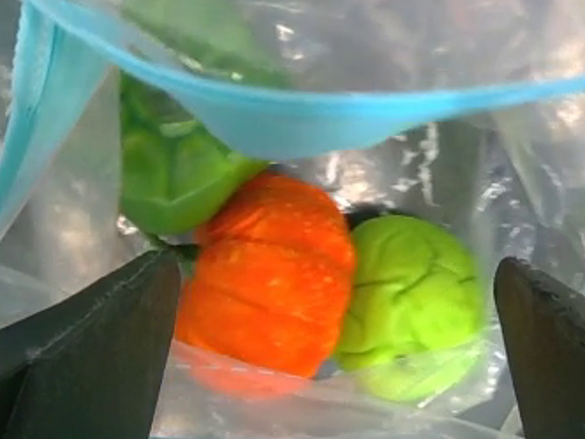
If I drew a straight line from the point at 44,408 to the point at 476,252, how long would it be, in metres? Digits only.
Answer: 0.244
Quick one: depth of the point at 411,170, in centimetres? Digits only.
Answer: 29.8
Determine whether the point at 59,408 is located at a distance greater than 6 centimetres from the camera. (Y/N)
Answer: Y
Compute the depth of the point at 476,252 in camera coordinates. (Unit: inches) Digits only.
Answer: 12.0
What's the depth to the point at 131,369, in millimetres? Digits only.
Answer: 124
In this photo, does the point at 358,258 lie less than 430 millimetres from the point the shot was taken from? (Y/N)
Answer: Y
